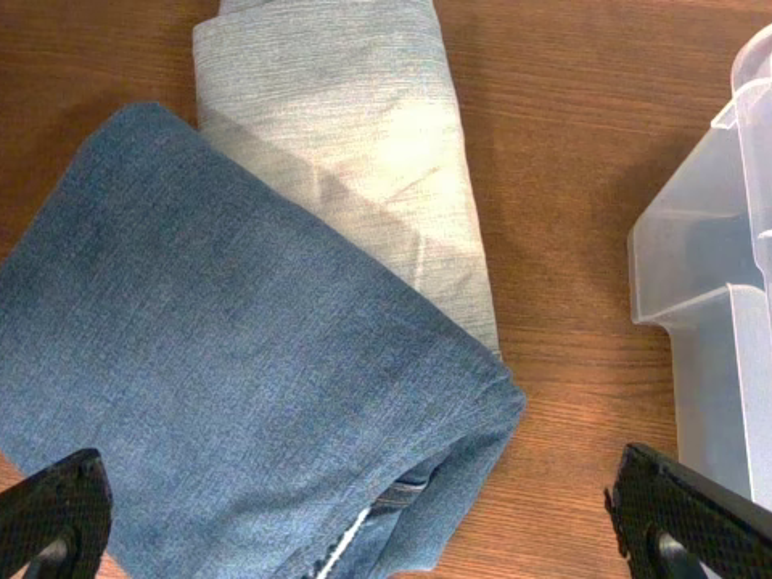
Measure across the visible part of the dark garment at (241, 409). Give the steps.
Physical size ~ 24.2 cm
Opposite edges: (16, 247), (439, 551)
Apparent size = sqrt((439 - 16)**2 + (551 - 247)**2) = 521 px
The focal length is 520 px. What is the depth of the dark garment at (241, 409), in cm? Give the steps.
Depth = focal length * physical size / apparent size = 520 * 24.2 / 521 = 24.2 cm
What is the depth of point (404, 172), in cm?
28.3
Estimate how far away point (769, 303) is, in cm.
16.7
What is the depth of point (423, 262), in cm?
27.2
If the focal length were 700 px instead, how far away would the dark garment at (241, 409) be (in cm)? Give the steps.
Depth = focal length * physical size / apparent size = 700 * 24.2 / 521 = 32.5 cm
